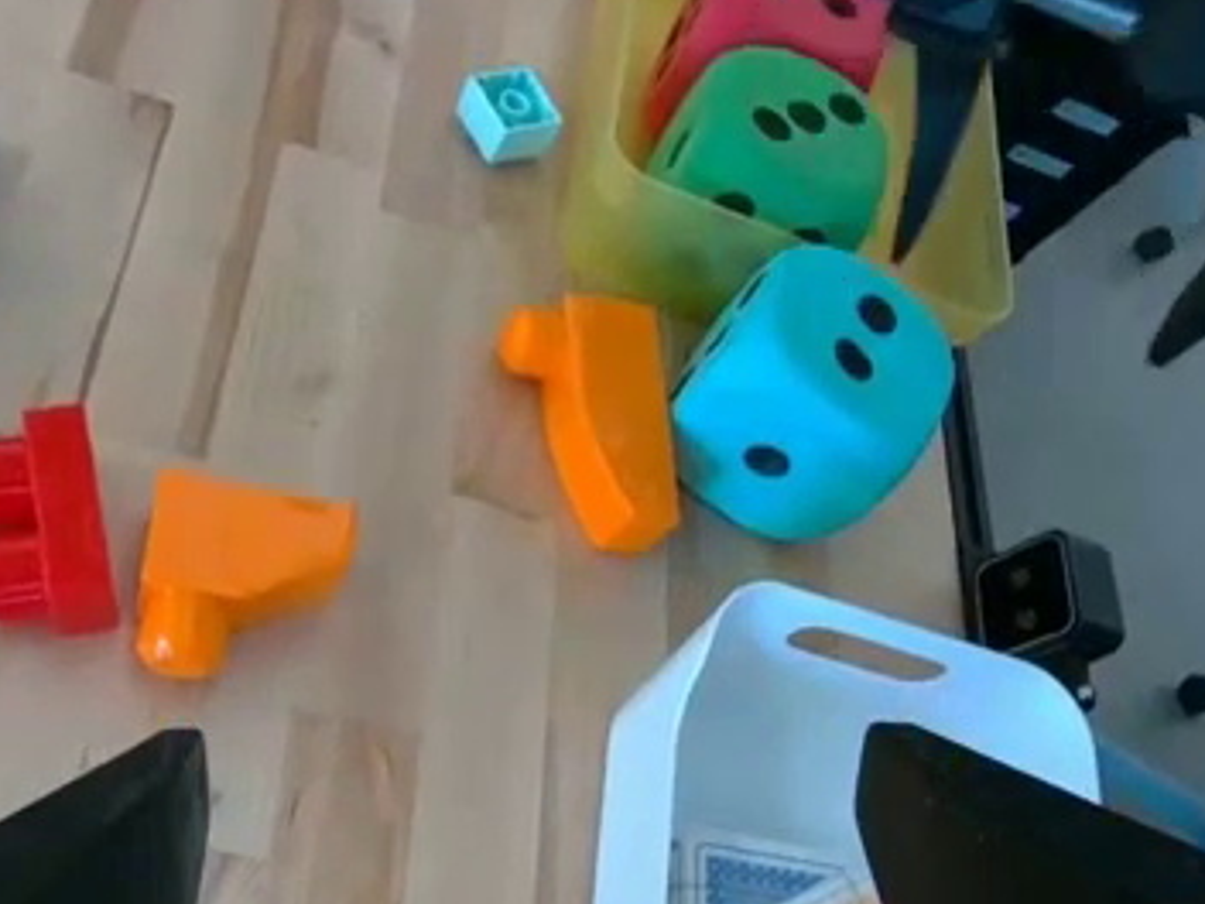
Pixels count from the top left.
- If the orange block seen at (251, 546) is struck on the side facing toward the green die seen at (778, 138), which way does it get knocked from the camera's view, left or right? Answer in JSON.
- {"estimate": "left"}
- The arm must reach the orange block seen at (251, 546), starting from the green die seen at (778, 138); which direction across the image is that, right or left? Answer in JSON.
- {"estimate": "left"}
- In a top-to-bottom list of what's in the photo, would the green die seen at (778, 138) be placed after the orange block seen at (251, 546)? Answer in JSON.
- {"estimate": "no"}
